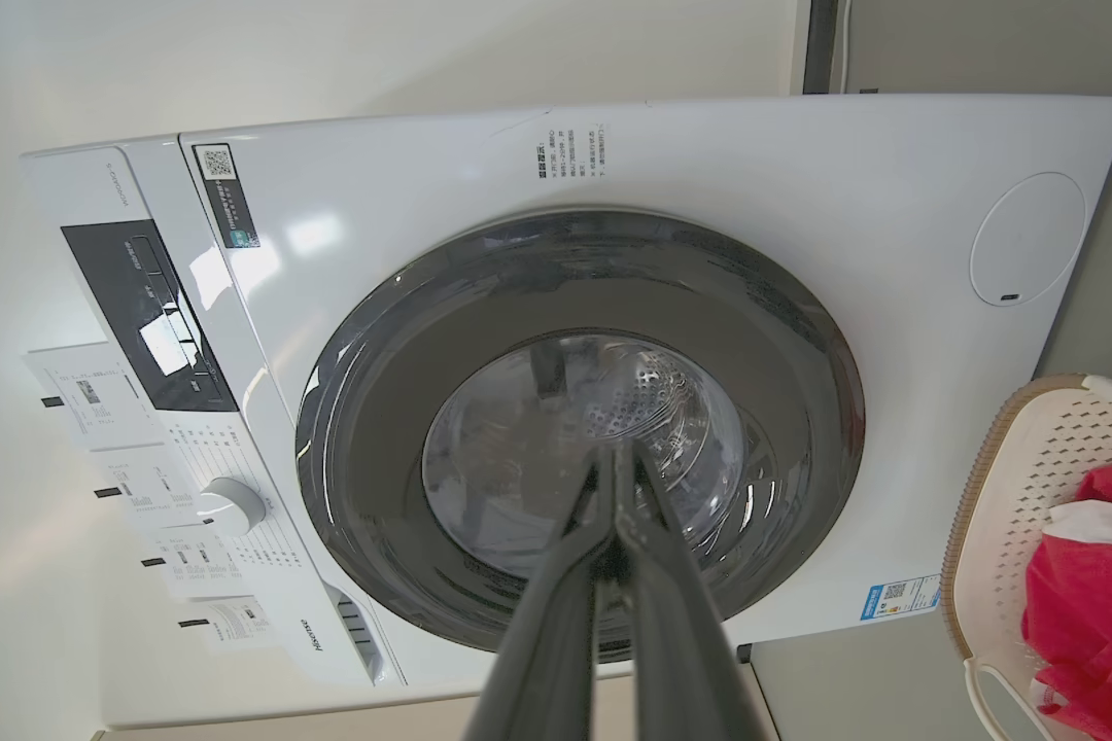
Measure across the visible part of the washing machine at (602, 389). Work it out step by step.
True size ≈ 75.5 cm
Edges: (152, 417), (1034, 363)
Size in the image = √((1034 − 152)² + (417 − 363)²) = 884 px
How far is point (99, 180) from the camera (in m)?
0.315
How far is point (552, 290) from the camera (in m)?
0.341
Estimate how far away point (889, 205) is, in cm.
35.9
